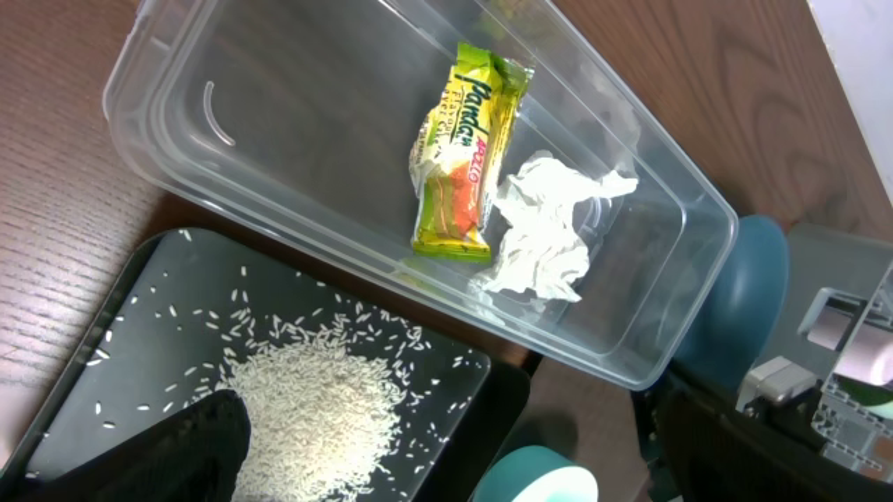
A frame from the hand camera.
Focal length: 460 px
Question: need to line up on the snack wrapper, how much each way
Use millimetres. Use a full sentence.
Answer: Along its own axes, the gripper should go toward the snack wrapper by 8 millimetres right and 19 millimetres up.

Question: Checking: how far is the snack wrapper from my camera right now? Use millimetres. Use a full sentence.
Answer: The distance between the lens and the snack wrapper is 248 millimetres.

